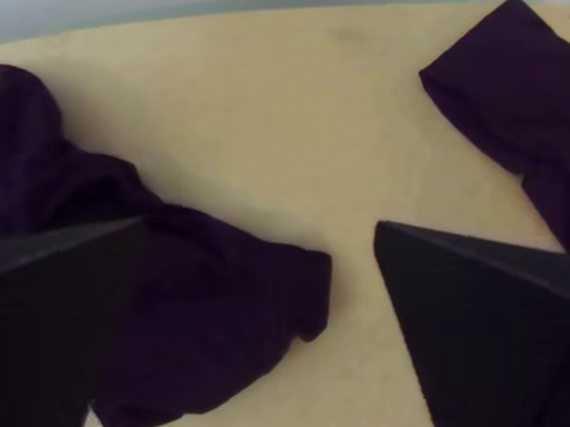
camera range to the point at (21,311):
0.061 m
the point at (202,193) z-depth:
0.347 m
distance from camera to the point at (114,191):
0.301 m
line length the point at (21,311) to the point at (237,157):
0.302 m
